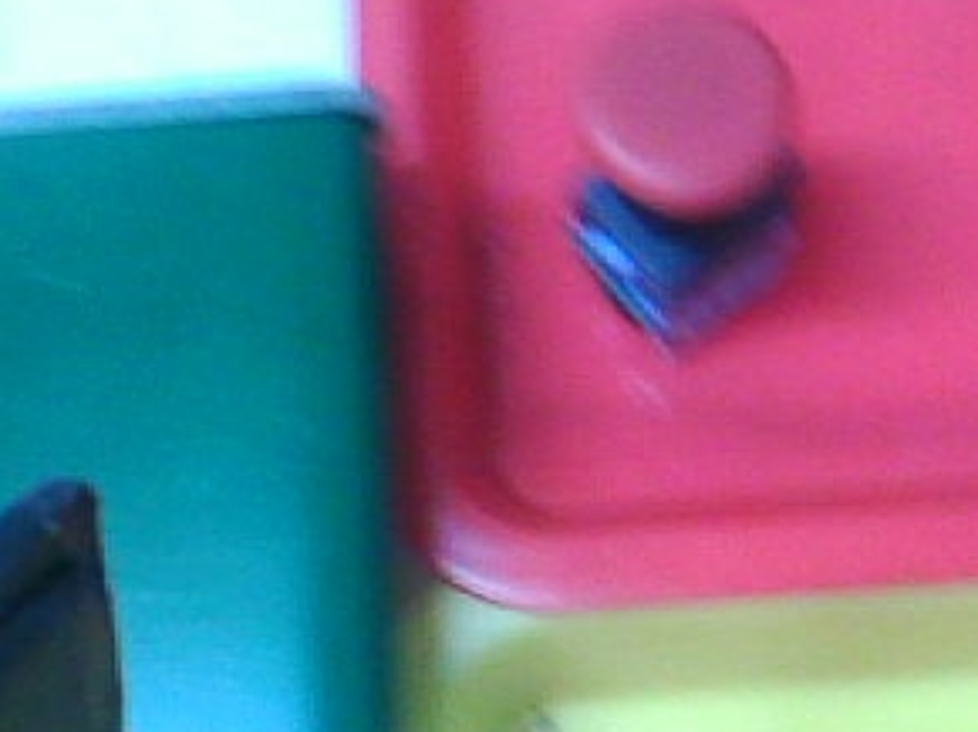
[request] Is the red button at (682, 109) skinnier than 4.8 cm?
[reply] Yes.
[request] Would the red button at (682, 109) need to be nudged right or left to be horizontally centred in the image?
[reply] Left.
